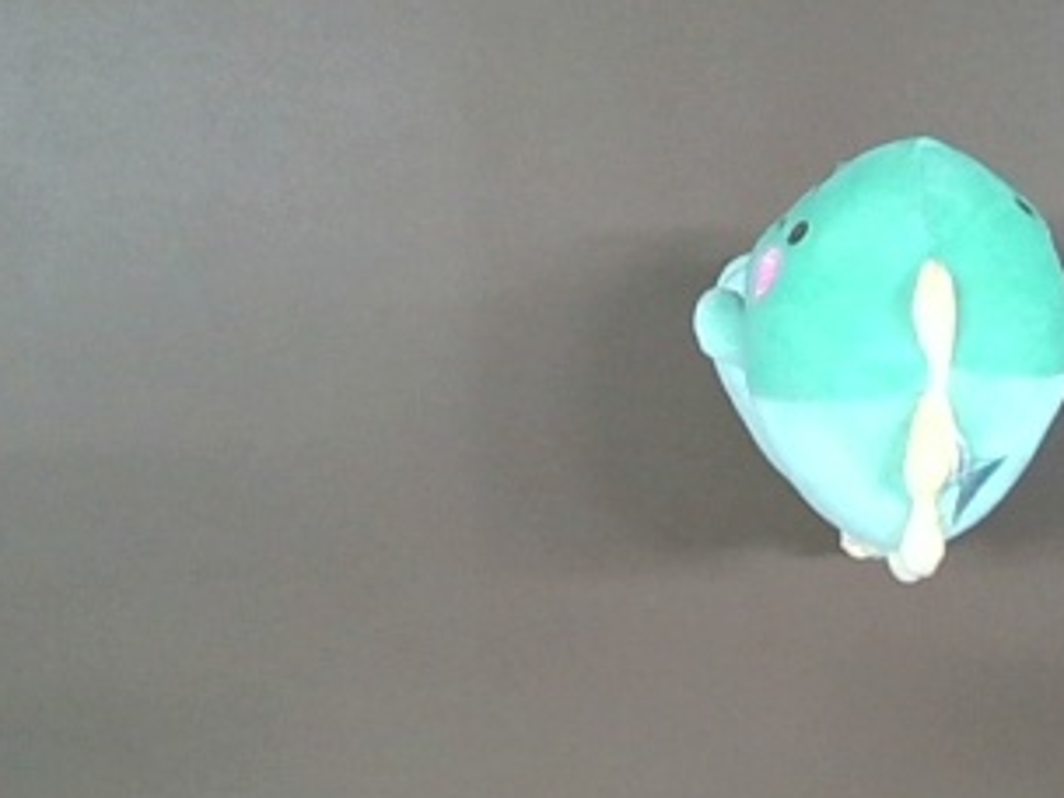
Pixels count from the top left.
How much distance separates the camera from the plush dinosaur (centimetres)? No need to be exact.
Answer: 39 cm from the camera.
Give me the width of the plush dinosaur, please. [centimetres] No need to be exact.
Answer: About 11 cm.
